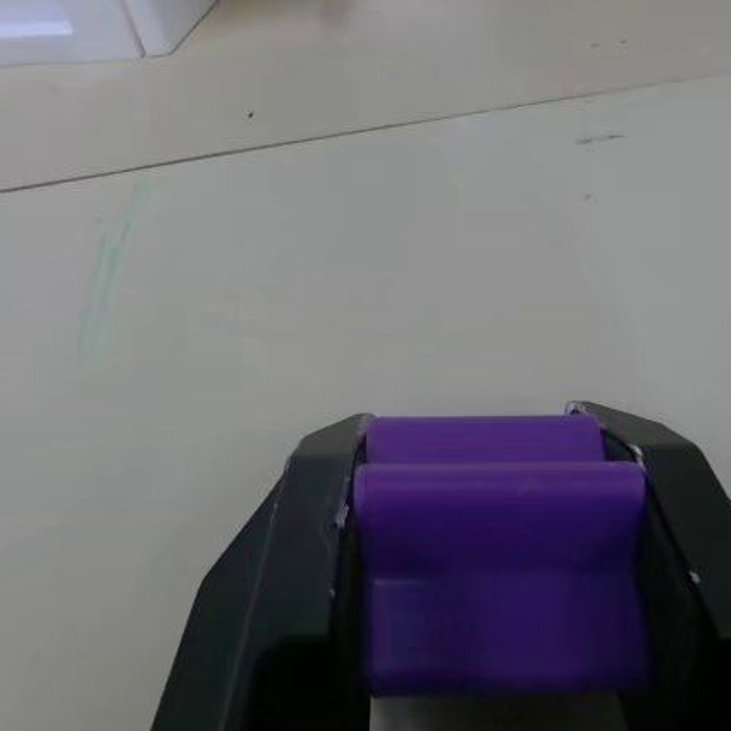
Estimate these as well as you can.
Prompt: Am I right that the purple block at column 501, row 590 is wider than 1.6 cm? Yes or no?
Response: Yes

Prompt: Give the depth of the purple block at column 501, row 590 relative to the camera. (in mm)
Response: 69 mm

